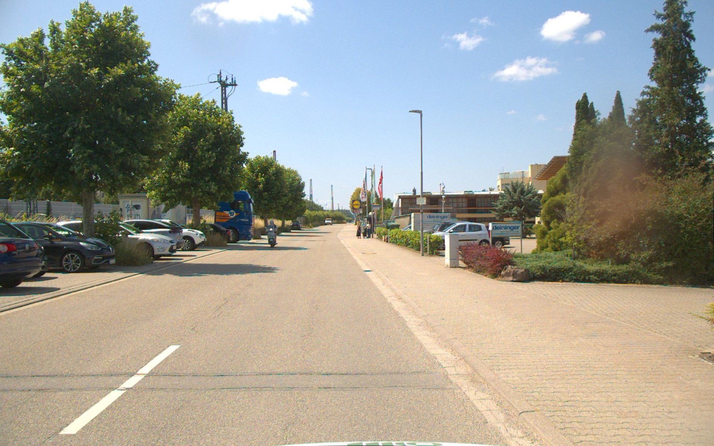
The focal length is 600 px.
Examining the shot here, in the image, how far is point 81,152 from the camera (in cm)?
1866

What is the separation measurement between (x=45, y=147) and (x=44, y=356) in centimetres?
1478

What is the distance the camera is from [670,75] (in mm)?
18583

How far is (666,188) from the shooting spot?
630 inches

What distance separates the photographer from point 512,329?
8446 mm

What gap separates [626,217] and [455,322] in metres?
8.52

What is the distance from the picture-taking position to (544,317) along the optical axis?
31.3 feet

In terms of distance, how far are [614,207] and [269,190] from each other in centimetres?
5757

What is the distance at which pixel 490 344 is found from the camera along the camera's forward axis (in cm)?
729

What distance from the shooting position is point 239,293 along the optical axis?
43.1ft

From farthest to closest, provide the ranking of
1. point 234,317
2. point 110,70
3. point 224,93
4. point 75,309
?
point 224,93, point 110,70, point 75,309, point 234,317

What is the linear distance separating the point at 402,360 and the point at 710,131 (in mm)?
15318

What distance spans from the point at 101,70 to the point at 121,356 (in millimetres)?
15404

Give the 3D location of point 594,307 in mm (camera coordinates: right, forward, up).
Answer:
(4059, 10538, -1477)

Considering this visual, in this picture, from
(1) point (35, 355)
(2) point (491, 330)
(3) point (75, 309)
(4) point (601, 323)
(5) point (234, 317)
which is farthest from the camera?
(3) point (75, 309)

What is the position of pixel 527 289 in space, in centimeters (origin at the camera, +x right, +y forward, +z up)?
(370, 1350, -150)

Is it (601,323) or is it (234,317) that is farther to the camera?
(234,317)

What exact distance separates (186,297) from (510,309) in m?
6.41

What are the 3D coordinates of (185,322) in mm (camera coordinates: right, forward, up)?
(-2702, 9113, -1492)

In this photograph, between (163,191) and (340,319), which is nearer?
(340,319)

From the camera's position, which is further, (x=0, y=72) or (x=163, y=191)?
(x=163, y=191)

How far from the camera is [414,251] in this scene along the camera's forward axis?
31.0m

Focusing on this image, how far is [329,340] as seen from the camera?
7.89 m
